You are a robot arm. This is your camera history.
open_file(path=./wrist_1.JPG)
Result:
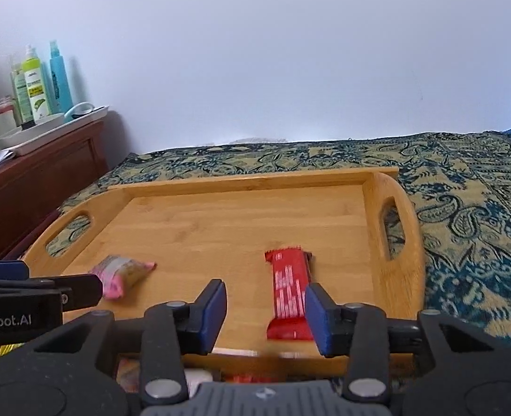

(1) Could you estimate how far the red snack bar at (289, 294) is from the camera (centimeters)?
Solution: 22.4 cm
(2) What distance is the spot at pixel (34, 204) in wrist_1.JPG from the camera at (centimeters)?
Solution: 53.4 cm
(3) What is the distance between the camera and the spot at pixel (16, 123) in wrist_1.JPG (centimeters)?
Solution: 73.0 cm
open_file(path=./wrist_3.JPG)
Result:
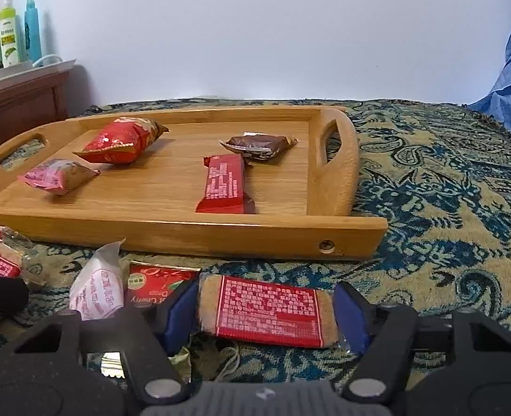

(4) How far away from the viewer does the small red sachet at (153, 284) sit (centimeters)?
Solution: 16.7 cm
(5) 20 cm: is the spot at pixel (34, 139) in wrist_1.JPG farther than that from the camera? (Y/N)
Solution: Y
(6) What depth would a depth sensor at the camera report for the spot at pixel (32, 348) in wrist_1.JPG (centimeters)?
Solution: 6.4 cm
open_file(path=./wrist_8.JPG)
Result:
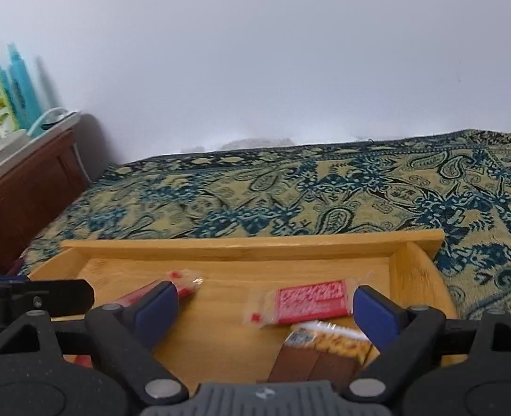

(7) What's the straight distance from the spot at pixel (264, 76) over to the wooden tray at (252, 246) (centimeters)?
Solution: 33.8 cm
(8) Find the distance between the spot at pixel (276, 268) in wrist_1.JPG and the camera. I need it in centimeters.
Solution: 25.3 cm
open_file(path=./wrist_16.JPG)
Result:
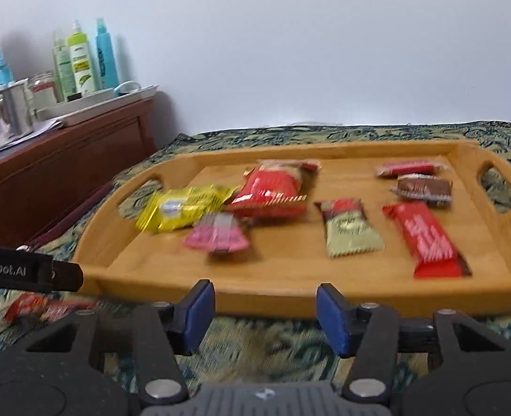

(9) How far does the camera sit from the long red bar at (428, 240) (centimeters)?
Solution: 20.2 cm
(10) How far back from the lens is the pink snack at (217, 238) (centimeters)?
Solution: 23.8 cm
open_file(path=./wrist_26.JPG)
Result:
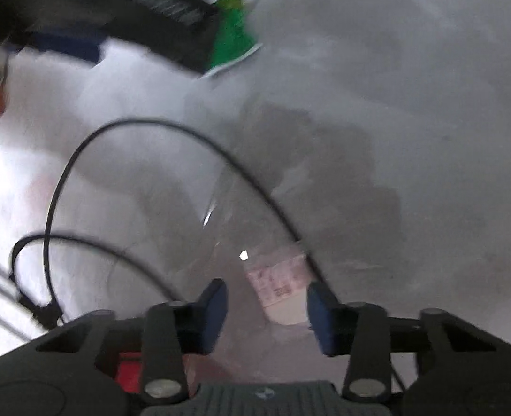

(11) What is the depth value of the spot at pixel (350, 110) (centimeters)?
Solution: 19.1 cm
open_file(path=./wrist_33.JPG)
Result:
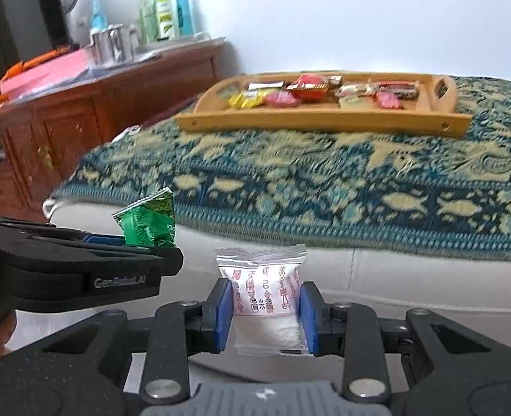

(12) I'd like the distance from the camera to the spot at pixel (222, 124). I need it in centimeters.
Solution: 44.7 cm
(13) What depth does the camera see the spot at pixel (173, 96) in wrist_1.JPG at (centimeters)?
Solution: 72.7 cm
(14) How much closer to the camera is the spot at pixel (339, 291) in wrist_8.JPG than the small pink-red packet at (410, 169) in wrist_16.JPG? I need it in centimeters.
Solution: 9.0 cm
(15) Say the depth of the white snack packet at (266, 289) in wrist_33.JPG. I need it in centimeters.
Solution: 13.7 cm
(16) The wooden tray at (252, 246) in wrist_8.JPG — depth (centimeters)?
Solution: 27.7 cm
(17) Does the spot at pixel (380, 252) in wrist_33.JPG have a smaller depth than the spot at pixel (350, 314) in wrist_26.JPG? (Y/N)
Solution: N
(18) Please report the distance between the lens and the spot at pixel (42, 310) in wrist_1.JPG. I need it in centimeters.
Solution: 12.8 cm
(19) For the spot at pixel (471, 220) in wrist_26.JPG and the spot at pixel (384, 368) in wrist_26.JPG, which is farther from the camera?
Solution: the spot at pixel (471, 220) in wrist_26.JPG
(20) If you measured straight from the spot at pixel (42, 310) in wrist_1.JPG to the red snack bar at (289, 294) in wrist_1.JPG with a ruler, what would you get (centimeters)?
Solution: 15.1 cm
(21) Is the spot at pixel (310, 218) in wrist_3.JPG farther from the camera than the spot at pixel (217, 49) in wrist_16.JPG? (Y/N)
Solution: N
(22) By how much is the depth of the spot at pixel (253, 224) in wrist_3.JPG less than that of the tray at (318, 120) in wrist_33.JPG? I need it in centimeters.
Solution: 21.4 cm
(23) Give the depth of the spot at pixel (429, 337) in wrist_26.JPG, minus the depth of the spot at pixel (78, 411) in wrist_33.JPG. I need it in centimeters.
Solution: 2.7 cm
